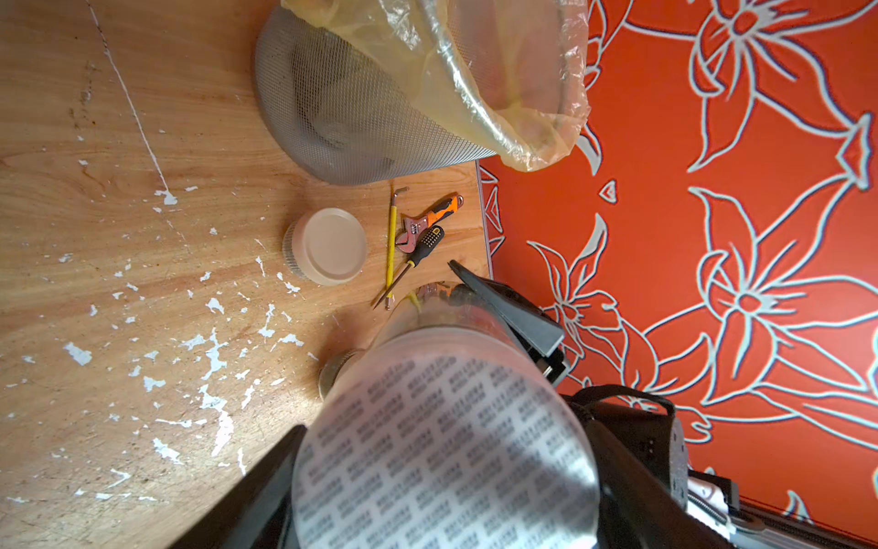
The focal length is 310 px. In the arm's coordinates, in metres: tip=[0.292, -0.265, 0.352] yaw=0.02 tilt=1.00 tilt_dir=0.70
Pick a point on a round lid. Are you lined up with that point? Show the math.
Round lid: at (334, 235)
Where the gripper would land, going straight down: (444, 439)
Offset right in the picture ≈ 0.108 m (as if seen from straight overhead; perspective puts the point's pixel left of the landing spot)
Offset up in the picture ≈ 0.106 m
Picture right, in the arm's axes = (cos(yaw), sin(yaw)) = (cos(0.02), sin(0.02)) = (1.000, 0.020)
Picture up, in the arm's axes = (-sin(yaw), cos(yaw)) = (-0.020, 1.000)
Move = offset right * picture right + offset up * picture up = 0.108 * (1.000, 0.020) + 0.106 * (-0.020, 1.000) = (0.106, 0.108) m
Target = tip + move = (0.292, -0.265) + (0.106, 0.108) = (0.398, -0.157) m
Distance to move = sqrt(0.106^2 + 0.108^2) = 0.151 m
Lined up (within 0.02 m)? 0.151 >= 0.02, so no
